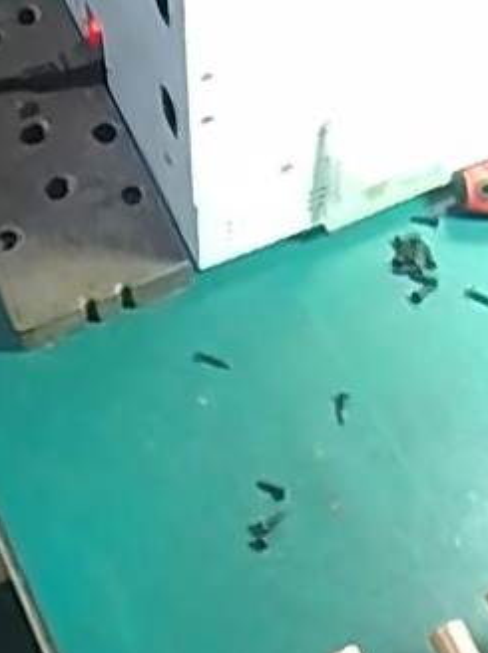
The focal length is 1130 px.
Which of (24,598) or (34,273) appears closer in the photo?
(24,598)

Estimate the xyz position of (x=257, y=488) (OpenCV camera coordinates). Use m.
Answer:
(0.008, 0.084, 0.600)

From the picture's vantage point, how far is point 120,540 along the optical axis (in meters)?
0.594

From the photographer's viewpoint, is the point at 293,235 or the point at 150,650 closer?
the point at 150,650

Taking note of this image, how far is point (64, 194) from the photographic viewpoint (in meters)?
0.661

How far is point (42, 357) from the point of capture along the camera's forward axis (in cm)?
64.2

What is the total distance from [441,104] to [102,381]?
24.0 centimetres

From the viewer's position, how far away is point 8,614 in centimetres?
132.9

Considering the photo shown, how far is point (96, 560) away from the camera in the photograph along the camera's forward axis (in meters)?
0.591

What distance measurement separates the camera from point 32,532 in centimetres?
60.0

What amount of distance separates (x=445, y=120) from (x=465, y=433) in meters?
0.170

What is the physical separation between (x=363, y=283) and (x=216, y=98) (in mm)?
186

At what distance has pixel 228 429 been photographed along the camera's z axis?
621mm

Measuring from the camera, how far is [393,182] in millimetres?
641

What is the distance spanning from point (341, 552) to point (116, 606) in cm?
11.5

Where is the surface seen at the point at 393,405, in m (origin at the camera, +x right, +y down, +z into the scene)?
(0.082, 0.043, 0.619)

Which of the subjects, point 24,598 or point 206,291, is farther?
point 206,291

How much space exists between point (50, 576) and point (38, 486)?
0.162ft

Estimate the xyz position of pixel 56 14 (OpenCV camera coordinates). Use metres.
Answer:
(-0.117, -0.195, 0.701)

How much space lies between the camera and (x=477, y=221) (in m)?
0.669

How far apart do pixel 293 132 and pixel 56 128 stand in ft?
0.610
